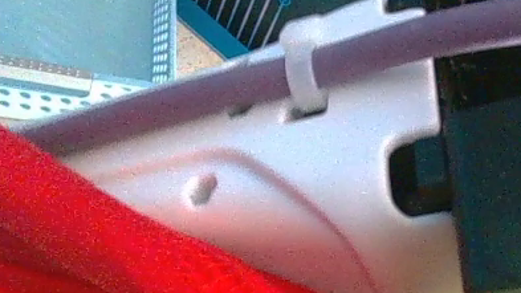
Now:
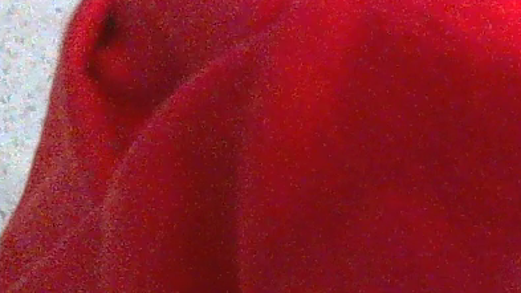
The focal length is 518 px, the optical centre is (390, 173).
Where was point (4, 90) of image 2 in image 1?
out of view
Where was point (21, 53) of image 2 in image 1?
out of view
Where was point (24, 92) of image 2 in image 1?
out of view
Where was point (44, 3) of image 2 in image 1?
out of view
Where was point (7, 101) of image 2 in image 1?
out of view
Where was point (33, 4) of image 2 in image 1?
out of view
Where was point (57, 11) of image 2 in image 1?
out of view
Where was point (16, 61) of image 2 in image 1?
out of view
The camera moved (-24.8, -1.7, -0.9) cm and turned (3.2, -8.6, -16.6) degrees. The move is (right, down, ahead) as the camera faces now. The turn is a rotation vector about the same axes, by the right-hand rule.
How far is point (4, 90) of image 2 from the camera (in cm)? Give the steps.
Match in image 1: out of view, so can't triangulate
Depth ≈ 31.1 cm
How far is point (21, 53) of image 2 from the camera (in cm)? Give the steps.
Match in image 1: out of view, so can't triangulate
Depth ≈ 32.7 cm
